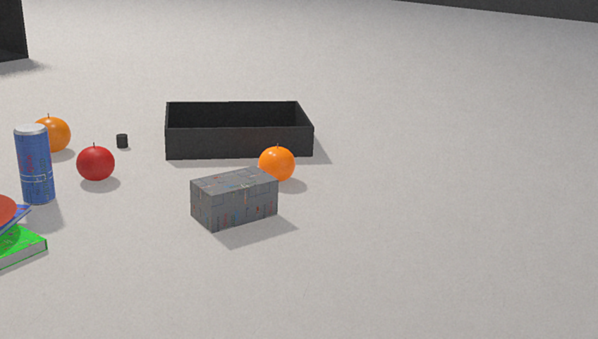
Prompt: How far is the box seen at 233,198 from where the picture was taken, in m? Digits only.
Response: 0.95

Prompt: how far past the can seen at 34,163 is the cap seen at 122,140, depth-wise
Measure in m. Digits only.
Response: 0.29

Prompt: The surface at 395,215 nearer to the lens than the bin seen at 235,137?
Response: Yes.

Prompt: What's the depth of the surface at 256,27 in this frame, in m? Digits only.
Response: 2.85

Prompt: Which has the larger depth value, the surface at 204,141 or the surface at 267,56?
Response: surface at 267,56

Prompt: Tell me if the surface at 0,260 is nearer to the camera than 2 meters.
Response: Yes.

